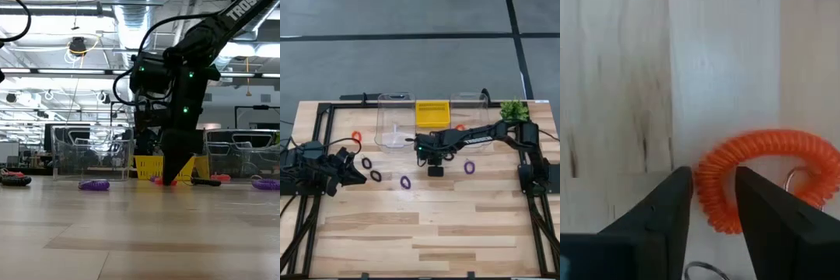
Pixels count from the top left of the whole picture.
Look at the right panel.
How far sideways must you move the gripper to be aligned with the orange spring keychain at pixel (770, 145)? Roughly 0.018m to the right.
